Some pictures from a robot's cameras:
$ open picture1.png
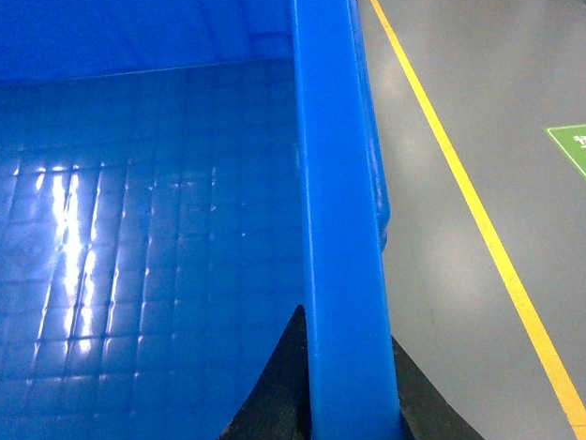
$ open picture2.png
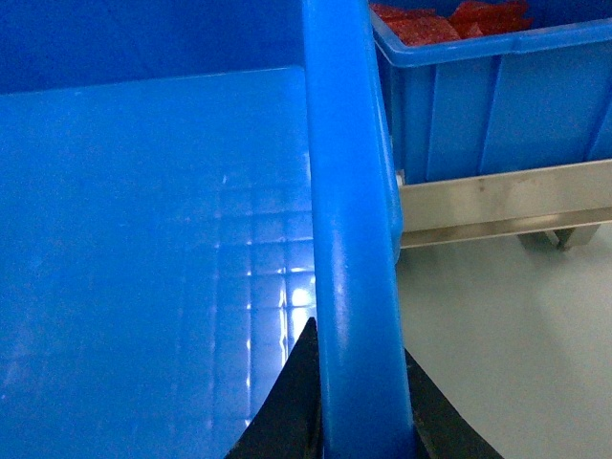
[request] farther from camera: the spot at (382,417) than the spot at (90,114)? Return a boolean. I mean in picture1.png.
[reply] false
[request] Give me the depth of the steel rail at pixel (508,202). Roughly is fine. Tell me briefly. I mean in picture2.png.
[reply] About 0.50 m from the camera.
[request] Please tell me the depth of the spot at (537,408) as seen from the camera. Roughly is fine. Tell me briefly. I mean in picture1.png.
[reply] Roughly 1.05 m from the viewpoint.
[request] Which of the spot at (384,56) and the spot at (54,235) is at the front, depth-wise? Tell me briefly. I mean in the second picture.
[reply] Going with the spot at (54,235).
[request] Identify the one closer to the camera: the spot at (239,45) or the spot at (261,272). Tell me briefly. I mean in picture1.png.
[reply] Looks like the spot at (261,272).
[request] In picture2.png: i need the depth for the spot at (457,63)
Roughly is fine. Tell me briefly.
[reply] 0.37 m or so.
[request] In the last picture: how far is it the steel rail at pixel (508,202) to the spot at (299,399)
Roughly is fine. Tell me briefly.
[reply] About 0.51 m apart.
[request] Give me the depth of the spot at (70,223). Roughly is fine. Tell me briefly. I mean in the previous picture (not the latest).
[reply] Maybe 0.27 m.
